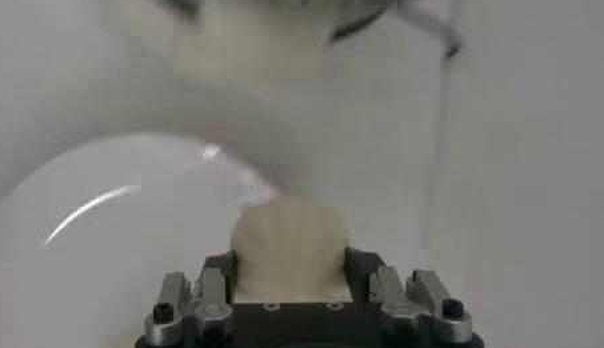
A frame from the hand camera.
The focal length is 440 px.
The plate at (56, 268) is how far from the camera? No need to be exact.
In camera coordinates, the plate at (56, 268) has a depth of 38 centimetres.
